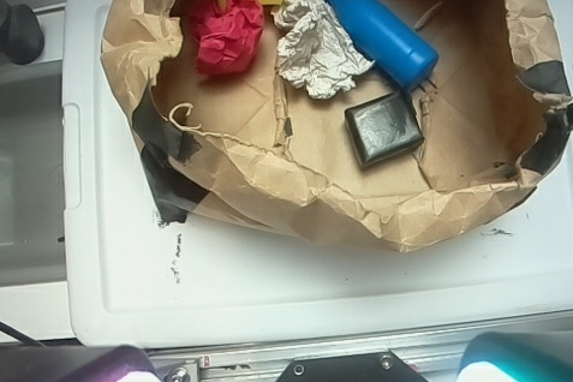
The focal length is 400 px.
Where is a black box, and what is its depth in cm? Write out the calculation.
Position in the image: (383, 127)
Endpoints: (351, 140), (415, 117)
Apparent span = sqrt((415 - 351)^2 + (140 - 117)^2) = 68 px
True span: about 4.9 cm
Depth = focal length * true span / apparent span = 400 * 4.9 / 68 = 28.8 cm
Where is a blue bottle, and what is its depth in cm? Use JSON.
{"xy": [374, 29], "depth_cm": 27.8}
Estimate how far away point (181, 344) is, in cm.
28.7
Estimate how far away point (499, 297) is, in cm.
28.6
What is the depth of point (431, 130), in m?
0.295
